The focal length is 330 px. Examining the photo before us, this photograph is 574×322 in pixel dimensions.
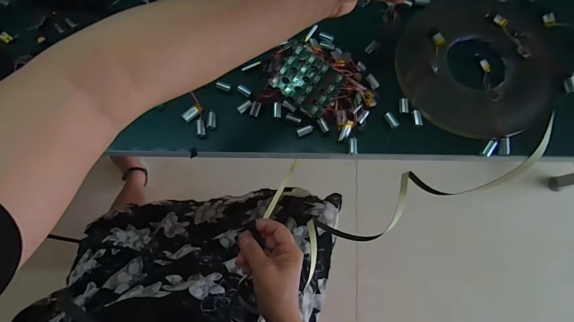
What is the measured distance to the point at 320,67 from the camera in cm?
37.6

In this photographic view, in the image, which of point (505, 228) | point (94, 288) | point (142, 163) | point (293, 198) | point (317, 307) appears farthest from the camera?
point (505, 228)

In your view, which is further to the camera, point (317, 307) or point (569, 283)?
point (569, 283)

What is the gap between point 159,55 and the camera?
0.21 metres

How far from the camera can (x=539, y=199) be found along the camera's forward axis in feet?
3.73

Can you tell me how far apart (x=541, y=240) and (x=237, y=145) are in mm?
1248

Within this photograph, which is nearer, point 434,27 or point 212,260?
point 434,27

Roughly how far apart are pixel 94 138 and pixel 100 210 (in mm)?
666

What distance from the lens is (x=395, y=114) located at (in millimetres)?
389

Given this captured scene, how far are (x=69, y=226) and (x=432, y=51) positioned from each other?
709 mm

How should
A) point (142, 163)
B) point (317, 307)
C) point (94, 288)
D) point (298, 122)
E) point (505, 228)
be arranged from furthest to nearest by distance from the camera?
point (505, 228) → point (142, 163) → point (317, 307) → point (94, 288) → point (298, 122)

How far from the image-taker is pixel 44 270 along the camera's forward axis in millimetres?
620

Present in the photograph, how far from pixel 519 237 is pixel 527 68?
1.04 meters

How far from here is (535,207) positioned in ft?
3.78

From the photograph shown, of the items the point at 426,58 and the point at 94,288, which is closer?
the point at 426,58

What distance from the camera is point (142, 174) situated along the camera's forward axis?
1.03 metres

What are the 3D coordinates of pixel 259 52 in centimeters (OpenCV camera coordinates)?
(-2.4, -9.2, 27.6)

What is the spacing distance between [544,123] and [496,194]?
0.99 m

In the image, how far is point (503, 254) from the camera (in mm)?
1226

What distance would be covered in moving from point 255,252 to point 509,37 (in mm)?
405

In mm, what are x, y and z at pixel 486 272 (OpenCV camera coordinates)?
(771, 431, 1268)

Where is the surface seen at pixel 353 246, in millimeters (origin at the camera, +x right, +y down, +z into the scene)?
(215, 280, 1063)

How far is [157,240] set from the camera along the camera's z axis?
0.65 m
